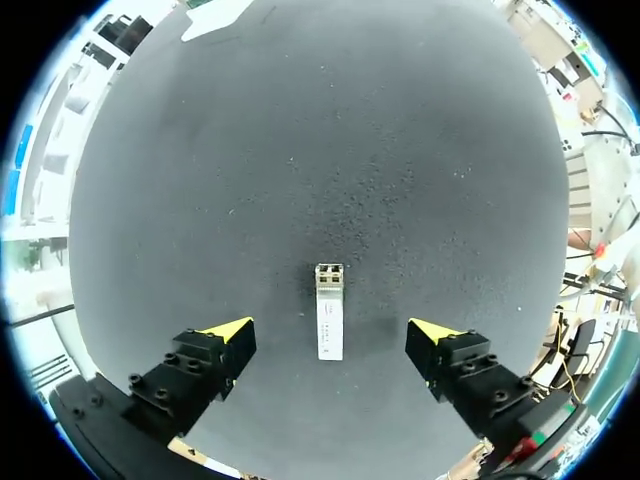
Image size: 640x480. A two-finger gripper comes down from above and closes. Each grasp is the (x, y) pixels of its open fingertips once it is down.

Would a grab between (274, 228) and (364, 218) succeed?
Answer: No

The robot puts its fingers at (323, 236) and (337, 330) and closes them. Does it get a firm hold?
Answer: No

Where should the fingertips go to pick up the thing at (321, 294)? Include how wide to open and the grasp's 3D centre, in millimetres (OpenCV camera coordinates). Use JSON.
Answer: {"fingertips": [[299, 314], [363, 314]], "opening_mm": 35, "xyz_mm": [1, 38, 109]}

